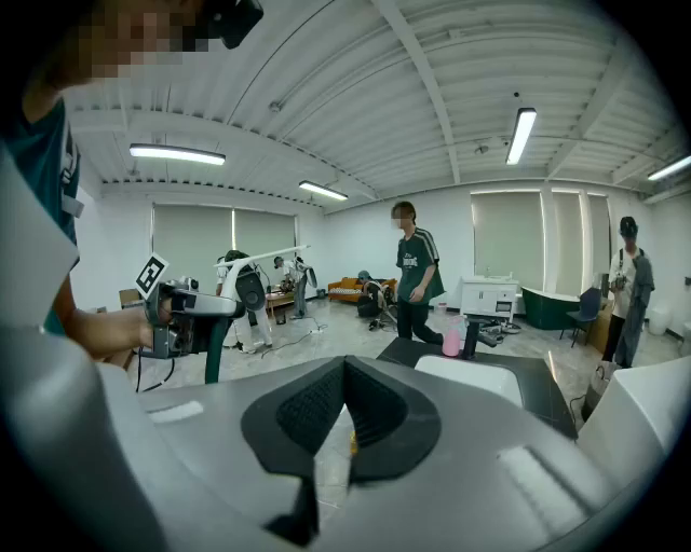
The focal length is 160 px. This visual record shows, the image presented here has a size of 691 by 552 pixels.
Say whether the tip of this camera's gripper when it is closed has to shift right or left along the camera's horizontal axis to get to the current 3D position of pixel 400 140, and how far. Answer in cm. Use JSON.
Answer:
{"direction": "right", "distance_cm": 78.4}

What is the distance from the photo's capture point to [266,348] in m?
2.119

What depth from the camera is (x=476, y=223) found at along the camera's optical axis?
8.911 feet

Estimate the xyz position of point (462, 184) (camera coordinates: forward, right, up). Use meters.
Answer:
(2.719, 2.482, 1.942)

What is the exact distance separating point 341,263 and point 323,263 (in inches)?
26.42

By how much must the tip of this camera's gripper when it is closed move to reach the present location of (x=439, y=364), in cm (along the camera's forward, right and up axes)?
(51.6, 43.7, -34.3)

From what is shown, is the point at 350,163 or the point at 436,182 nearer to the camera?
the point at 350,163

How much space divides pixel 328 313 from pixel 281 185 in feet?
9.885

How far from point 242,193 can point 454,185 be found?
15.256ft

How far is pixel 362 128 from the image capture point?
5.342ft

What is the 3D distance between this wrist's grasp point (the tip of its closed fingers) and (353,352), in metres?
2.169

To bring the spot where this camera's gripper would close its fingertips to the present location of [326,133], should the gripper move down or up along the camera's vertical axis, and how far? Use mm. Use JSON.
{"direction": "up", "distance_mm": 1912}

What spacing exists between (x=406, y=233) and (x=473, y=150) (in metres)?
2.108

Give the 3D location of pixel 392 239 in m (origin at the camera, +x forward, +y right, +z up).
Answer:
(3.823, 1.166, 0.906)

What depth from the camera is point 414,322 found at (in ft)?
4.958

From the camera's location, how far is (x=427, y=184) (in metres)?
2.988

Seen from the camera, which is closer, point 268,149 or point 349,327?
point 268,149

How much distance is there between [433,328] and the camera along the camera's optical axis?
8.336 ft

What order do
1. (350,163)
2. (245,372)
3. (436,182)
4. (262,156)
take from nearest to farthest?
(245,372), (262,156), (350,163), (436,182)

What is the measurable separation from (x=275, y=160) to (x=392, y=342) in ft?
9.628

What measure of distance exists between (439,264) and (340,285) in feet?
8.818

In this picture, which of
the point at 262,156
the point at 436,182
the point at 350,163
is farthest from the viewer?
the point at 436,182

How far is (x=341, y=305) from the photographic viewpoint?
414.6cm

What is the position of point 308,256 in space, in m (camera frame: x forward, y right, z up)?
(4.734, -1.070, 0.623)

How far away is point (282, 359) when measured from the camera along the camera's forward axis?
1.889 metres

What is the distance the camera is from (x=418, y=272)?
56.07 inches

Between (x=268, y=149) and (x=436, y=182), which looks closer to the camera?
(x=268, y=149)
